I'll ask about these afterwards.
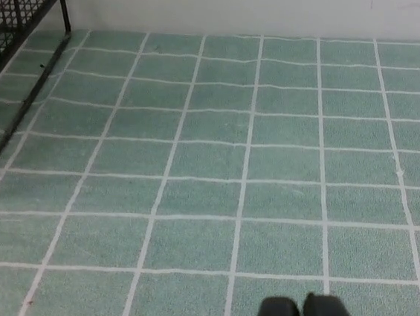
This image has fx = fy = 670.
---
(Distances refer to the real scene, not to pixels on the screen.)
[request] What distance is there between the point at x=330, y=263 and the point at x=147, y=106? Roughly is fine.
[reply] roughly 20 cm
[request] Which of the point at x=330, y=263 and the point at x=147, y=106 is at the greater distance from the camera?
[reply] the point at x=147, y=106
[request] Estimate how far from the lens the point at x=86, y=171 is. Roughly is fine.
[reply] roughly 42 cm
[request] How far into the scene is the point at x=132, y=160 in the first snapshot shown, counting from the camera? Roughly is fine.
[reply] roughly 43 cm
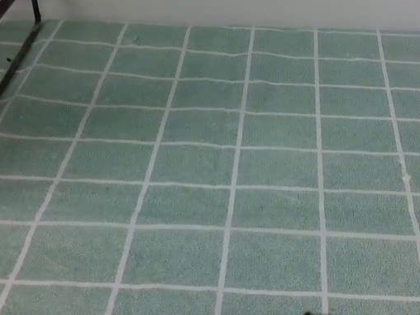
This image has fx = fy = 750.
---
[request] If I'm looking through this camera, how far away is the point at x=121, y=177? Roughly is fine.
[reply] roughly 42 cm
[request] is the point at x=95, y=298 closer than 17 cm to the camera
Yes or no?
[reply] no
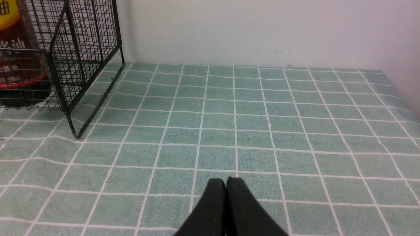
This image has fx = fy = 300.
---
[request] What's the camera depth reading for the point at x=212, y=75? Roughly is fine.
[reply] roughly 55 cm
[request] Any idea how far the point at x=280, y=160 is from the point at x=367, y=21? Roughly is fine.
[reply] roughly 34 cm
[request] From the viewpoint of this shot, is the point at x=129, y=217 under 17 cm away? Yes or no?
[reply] no
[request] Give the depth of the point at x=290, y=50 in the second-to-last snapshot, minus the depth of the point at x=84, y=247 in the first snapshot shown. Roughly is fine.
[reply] 19 cm
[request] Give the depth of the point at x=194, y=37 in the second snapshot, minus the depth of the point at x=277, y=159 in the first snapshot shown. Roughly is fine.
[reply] 14 cm
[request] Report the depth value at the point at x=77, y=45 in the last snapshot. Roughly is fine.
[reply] roughly 38 cm
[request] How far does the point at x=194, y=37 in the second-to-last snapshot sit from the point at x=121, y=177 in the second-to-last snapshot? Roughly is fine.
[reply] roughly 19 cm
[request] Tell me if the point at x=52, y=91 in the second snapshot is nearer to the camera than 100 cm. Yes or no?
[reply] yes
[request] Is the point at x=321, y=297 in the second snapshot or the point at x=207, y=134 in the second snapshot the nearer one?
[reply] the point at x=321, y=297 in the second snapshot
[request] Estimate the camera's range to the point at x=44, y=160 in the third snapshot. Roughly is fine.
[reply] roughly 35 cm
